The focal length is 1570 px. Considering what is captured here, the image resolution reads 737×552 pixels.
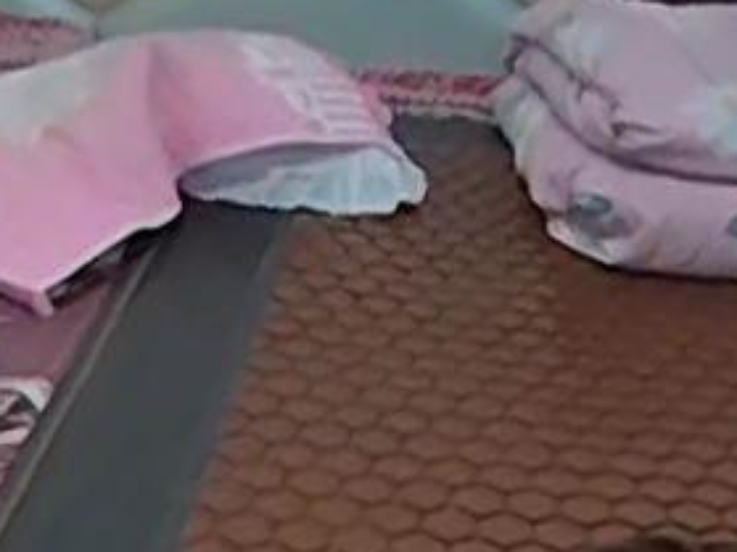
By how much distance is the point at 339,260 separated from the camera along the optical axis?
1.262 metres

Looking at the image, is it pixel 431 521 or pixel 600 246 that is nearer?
pixel 431 521

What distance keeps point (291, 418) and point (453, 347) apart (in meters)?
0.163

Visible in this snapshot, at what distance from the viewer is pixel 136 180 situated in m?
1.270

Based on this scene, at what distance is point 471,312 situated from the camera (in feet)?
3.918

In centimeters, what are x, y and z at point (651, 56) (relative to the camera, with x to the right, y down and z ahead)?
(25.1, -19.6, 138.3)

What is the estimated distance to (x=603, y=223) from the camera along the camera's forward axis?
4.144ft

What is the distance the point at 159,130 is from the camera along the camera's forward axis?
1.304 metres

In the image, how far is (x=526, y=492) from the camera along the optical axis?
96.9 cm

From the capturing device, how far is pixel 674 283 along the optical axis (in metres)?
1.239

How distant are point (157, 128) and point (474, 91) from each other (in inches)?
20.65

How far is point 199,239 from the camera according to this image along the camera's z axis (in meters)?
1.294

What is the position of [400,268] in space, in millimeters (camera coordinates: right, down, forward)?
(26, -6, 1263)

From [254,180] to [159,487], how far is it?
0.454 m

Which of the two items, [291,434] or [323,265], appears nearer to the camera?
[291,434]

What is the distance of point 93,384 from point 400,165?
1.413ft

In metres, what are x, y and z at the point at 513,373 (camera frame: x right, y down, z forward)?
(0.104, 0.070, 1.116)

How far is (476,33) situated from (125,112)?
573 millimetres

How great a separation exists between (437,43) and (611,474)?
871 mm

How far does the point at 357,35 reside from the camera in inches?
70.44

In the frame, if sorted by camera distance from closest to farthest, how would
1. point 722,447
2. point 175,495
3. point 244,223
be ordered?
1. point 175,495
2. point 722,447
3. point 244,223

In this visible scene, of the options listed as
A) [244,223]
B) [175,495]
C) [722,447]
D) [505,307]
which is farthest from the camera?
[244,223]

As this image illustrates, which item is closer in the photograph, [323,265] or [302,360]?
[302,360]
